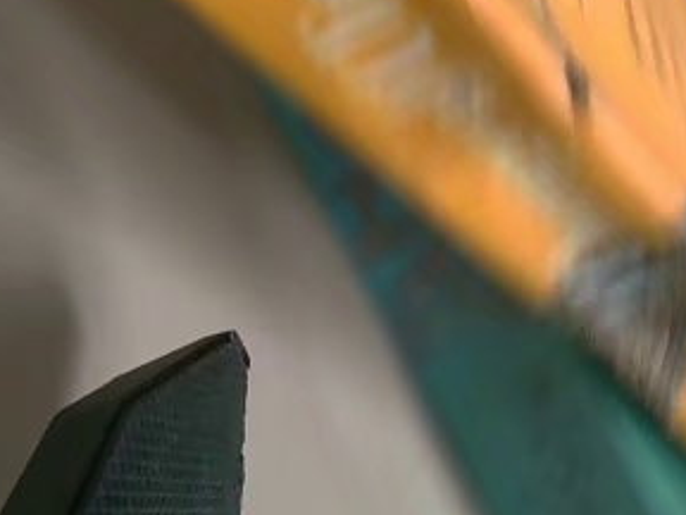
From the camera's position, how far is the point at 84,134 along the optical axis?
5.47 inches

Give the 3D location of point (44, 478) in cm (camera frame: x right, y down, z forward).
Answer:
(-2.4, 1.8, 7.9)

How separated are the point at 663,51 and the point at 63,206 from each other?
102mm

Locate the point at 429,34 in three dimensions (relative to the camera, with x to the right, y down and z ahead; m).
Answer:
(0.009, -0.024, 0.100)

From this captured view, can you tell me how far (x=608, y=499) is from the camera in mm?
172

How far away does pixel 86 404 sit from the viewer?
88mm

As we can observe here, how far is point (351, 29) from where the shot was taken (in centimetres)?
10.0

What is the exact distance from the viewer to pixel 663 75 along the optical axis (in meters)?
0.151

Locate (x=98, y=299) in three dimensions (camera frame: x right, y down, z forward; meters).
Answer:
(-0.033, 0.006, 0.133)

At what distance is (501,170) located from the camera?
116 millimetres

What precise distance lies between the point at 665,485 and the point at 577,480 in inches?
0.65

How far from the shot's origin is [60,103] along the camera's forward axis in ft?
0.451

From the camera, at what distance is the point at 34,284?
12.5 centimetres

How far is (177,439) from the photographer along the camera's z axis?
9.1cm

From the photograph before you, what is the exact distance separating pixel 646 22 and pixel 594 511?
0.091 m
